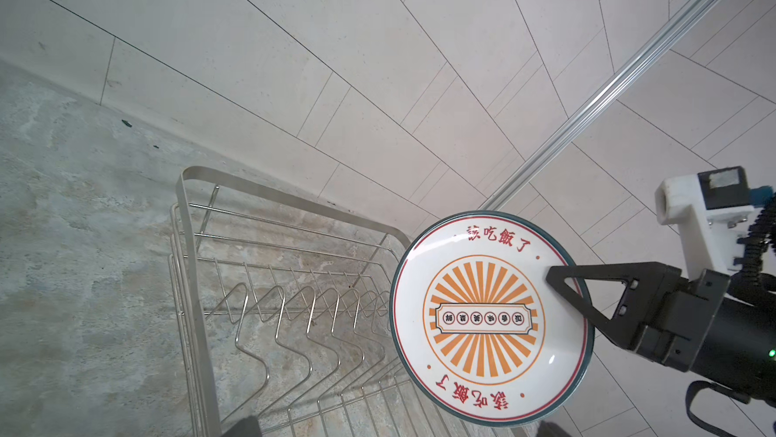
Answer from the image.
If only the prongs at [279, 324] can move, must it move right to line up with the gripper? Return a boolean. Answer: True
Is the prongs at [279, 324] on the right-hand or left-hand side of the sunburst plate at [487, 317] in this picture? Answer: Left
